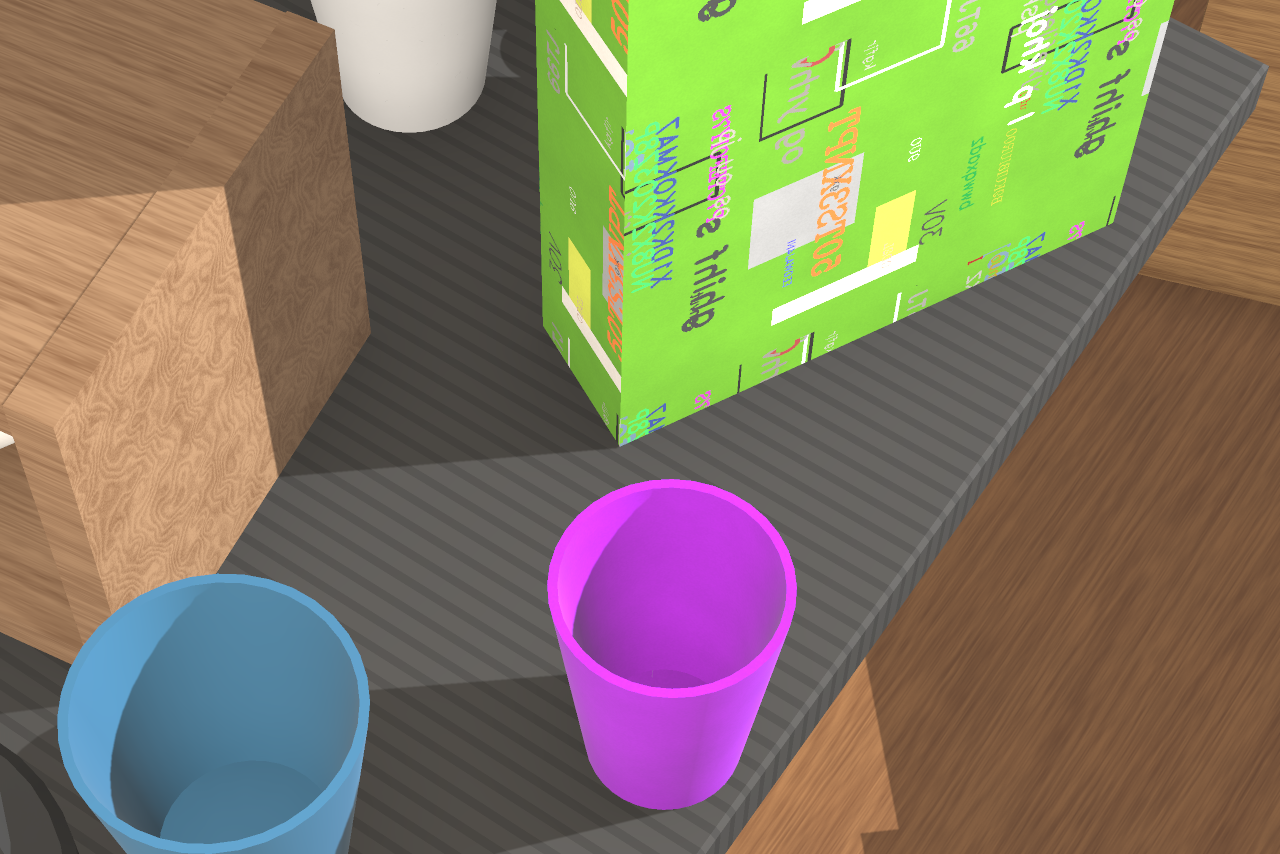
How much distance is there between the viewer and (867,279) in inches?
36.88

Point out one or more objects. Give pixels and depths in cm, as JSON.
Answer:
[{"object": "cup", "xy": [670, 625], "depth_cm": 87.1}]

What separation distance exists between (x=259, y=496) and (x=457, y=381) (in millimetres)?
83

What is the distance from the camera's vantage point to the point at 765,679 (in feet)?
2.641

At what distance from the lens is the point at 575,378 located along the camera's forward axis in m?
0.957

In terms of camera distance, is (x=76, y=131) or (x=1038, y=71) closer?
(x=76, y=131)

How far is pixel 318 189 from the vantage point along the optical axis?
865mm

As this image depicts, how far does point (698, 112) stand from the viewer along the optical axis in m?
0.804

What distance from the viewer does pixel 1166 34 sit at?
1047 millimetres

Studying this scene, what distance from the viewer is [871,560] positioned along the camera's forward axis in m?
0.920

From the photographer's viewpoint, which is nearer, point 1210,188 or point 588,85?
point 588,85

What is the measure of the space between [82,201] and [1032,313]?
35.8 cm

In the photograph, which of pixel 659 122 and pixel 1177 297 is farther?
pixel 1177 297

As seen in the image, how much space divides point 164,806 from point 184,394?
0.135 meters

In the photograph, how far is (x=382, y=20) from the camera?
0.948 meters

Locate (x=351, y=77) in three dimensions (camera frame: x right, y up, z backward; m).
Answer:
(-0.106, 0.129, -0.993)

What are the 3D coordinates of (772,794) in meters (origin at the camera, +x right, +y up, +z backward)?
(0.087, -0.243, -1.778)

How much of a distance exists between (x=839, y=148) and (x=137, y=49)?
22.2 cm
